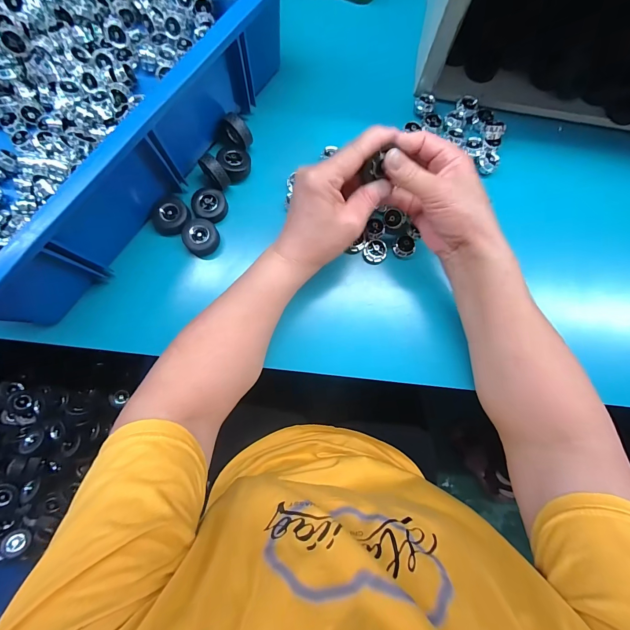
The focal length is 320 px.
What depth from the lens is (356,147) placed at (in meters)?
0.261

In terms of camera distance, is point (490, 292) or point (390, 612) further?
point (490, 292)

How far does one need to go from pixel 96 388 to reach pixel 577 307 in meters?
0.728

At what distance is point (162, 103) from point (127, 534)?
327 millimetres

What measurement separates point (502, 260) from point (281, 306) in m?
0.197

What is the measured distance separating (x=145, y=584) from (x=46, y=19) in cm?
54.8

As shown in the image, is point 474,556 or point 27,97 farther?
point 27,97

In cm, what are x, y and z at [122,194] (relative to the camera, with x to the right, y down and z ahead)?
(-19.6, -12.3, 32.8)

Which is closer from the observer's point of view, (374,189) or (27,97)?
(374,189)

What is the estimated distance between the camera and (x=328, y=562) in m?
0.223

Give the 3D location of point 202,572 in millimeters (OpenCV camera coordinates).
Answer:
(-70, 161, 202)

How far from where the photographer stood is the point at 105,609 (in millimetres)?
168

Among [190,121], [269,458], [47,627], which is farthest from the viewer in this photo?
[269,458]

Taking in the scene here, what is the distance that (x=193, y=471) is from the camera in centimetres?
25.8

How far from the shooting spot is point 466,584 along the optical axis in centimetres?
22.3

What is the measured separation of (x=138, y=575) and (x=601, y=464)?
0.348 metres

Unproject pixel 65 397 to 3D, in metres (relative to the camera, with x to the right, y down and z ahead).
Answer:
(-0.393, 0.129, 0.509)

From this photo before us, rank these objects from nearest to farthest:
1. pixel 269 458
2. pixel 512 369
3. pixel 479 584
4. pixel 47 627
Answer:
pixel 47 627 → pixel 479 584 → pixel 512 369 → pixel 269 458

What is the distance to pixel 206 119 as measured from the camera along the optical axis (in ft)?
1.178

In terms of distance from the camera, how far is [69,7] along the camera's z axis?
366 mm

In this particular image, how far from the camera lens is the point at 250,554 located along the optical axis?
0.727 feet

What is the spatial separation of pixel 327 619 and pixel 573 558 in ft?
0.552

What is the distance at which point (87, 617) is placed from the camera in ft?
0.537
